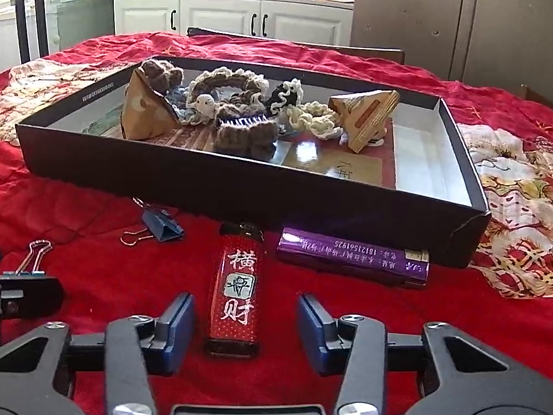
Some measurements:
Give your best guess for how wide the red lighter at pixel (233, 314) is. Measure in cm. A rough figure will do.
2 cm
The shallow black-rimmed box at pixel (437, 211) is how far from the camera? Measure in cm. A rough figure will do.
18 cm
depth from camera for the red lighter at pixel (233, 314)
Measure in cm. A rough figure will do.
16 cm
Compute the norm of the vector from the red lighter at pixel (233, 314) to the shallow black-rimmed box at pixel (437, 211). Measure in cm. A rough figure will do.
11 cm
